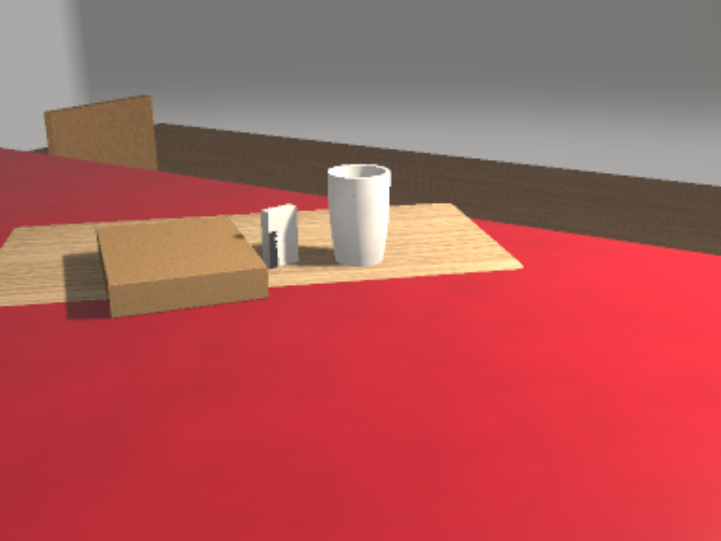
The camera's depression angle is 20°.
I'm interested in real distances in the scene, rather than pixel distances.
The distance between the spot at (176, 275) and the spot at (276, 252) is 5 inches.
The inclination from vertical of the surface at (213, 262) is 90°.
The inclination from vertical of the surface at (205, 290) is 0°.
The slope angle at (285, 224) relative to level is 90°.
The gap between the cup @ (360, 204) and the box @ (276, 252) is 1 inch.
